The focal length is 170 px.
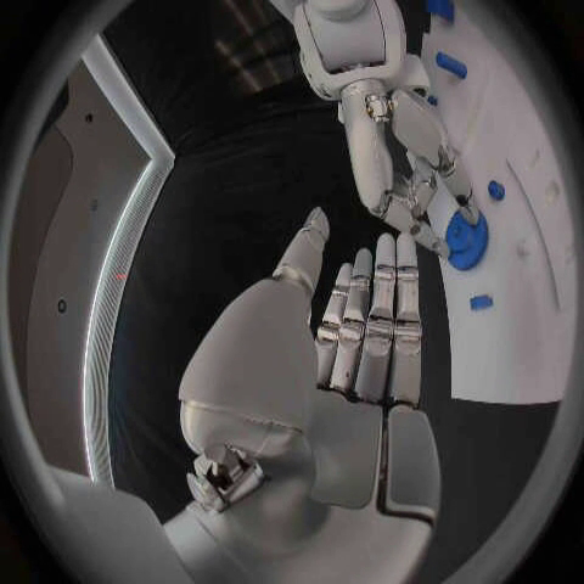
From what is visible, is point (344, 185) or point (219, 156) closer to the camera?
point (344, 185)

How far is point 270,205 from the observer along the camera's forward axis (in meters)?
0.78

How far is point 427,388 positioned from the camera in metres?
0.22

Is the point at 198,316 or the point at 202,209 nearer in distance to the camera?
the point at 198,316

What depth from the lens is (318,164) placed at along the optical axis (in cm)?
81.3

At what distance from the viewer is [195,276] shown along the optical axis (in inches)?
29.39

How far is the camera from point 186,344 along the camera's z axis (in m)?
0.65

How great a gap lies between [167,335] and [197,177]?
941 mm

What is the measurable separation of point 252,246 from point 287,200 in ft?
0.83

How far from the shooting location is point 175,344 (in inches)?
25.77

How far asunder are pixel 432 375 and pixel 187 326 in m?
0.86

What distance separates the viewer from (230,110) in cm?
100.5

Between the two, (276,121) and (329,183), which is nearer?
(329,183)

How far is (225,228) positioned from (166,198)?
852 millimetres

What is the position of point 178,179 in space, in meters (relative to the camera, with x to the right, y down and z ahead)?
(-1.008, -0.774, 1.109)

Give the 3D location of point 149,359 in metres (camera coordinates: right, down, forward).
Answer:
(-0.771, 0.288, 0.650)

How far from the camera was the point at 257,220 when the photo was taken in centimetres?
76.4
